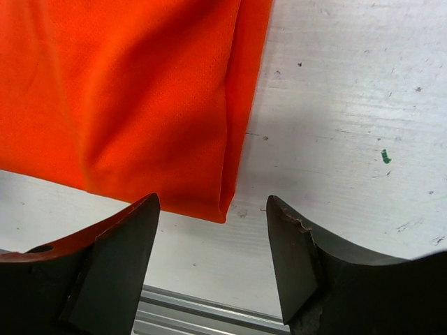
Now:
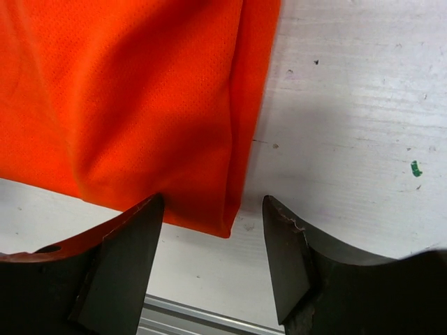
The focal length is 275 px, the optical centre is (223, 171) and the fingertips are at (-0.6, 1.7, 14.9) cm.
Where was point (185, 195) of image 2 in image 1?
[185, 183]
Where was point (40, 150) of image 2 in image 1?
[49, 144]
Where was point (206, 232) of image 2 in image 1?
[203, 219]
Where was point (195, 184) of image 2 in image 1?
[195, 173]
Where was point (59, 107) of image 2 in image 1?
[73, 102]
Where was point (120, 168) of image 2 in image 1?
[125, 159]
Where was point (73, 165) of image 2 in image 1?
[82, 156]
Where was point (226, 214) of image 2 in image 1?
[222, 202]
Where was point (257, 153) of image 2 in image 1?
[249, 145]
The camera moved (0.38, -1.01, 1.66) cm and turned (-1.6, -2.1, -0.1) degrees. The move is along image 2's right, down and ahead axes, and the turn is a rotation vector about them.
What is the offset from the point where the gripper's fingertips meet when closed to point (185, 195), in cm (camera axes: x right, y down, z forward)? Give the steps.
Same point in image 1: (185, 183)
Lens distortion: small
Corrected for the turn = (185, 183) rotated by (1.6, 2.1, 0.1) degrees = (195, 175)
Disparity in y = 175 - 195 = -20 px
Pixels from centre = 175 - 171 = 4 px
Depth = (focal length * move down - pixels from centre * move ahead) / disparity = (275 * (-1.01) - 4 * 1.66) / (-20) = (-277.75 - 6.64) / (-20) = -284.39 / (-20) = 14.2 cm
Right of the camera = (x - centre x) * depth / focal length = (185 - 223) * 14.2 / 275 = -2.0 cm
Down from the camera = (y - centre y) * depth / focal length = (195 - 171) * 14.2 / 275 = 1.2 cm
Offset = (right, down, depth) - fingertips = (-2.0, 1.2, 14.2) - (-0.6, 1.7, 14.9) = (-1.4, -0.5, -0.7) cm
Between the fingers? yes
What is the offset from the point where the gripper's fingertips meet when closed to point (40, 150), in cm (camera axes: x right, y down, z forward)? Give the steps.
Same point in image 1: (49, 144)
Lens distortion: small
Corrected for the turn = (49, 144) rotated by (1.6, 2.1, 0.1) degrees = (62, 137)
Disparity in x = 62 - 40 = 22 px
Pixels from centre = 62 - 223 = -161 px
Depth = (focal length * move right - pixels from centre * move ahead) / disparity = (275 * 0.38 - (-161) * 1.66) / 22 = (104.5 - (-267.26)) / 22 = 371.76 / 22 = 16.9 cm
Right of the camera ≈ -11.5 cm
Down from the camera ≈ -1.3 cm
Offset = (right, down, depth) - fingertips = (-11.5, -1.3, 16.9) - (-0.6, 1.7, 14.9) = (-10.9, -3.0, 2.0) cm
Between the fingers? no
